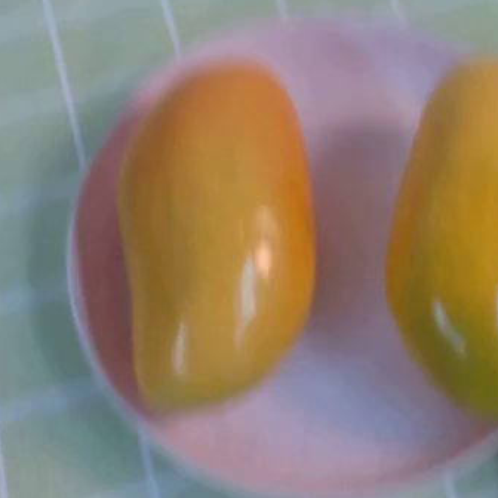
how wide would u say the plump fruit near (x=215, y=193) is
(A) 6.3 centimeters
(B) 3.3 centimeters
A
how long the plump fruit near (x=215, y=193) is?
(A) 19.3 centimeters
(B) 59.0 centimeters
(C) 11.0 centimeters
(D) 33.7 centimeters
C
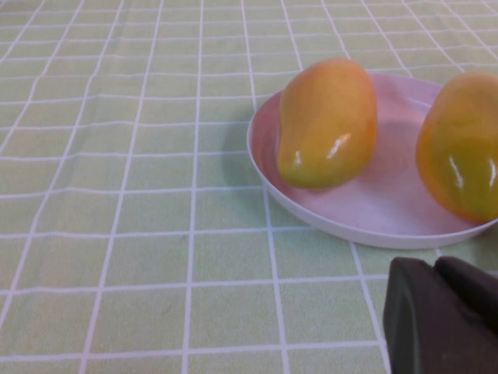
how wide would u say the yellow fruit near (x=327, y=139) is
(A) 6.0 centimeters
(B) 11.9 centimeters
(C) 3.0 centimeters
(D) 1.5 centimeters
A
